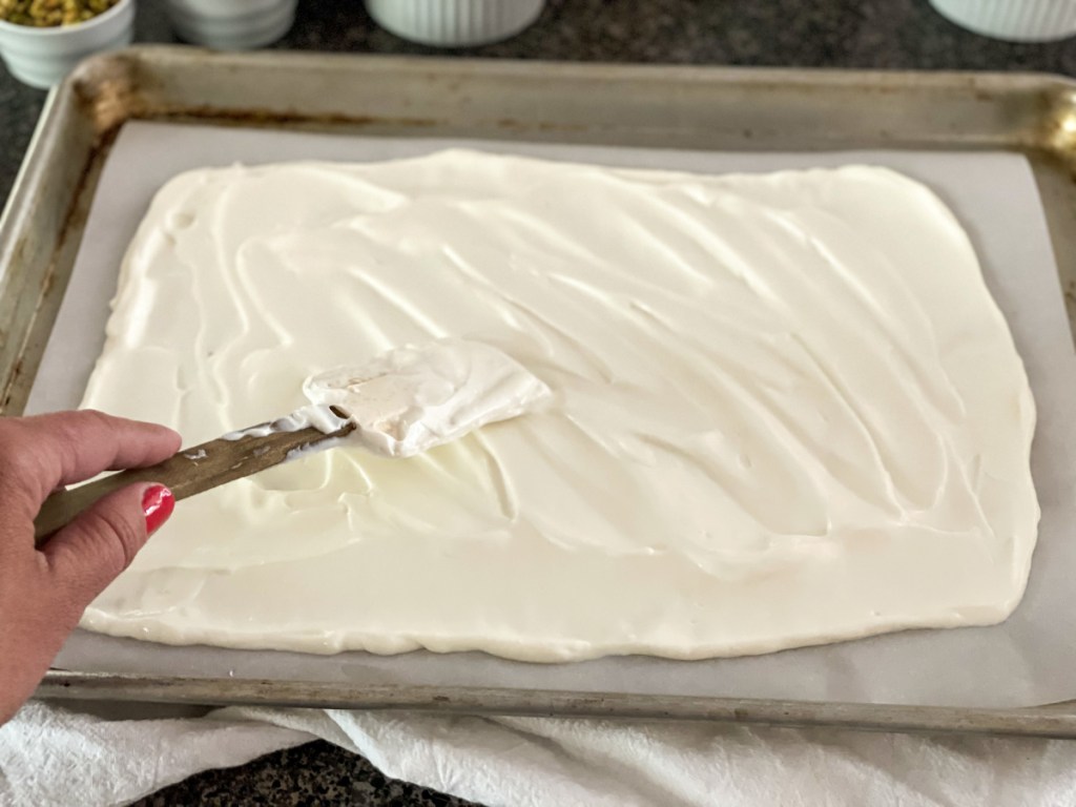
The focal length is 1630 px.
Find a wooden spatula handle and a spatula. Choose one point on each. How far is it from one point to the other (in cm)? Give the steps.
Wooden spatula handle: at (184, 473), depth ≈ 57.6 cm
Spatula: at (340, 412), depth ≈ 62.4 cm
Difference across the image ≈ 5.3 cm
Depth difference = 62.4 - 57.6 = 4.8 cm
Total distance = sqrt(difference across the image^2 + depth difference^2) = sqrt(5.3^2 + 4.8^2) = 7.2 cm
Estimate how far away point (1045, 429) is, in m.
0.680
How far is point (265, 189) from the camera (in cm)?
75.5
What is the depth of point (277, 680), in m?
0.596
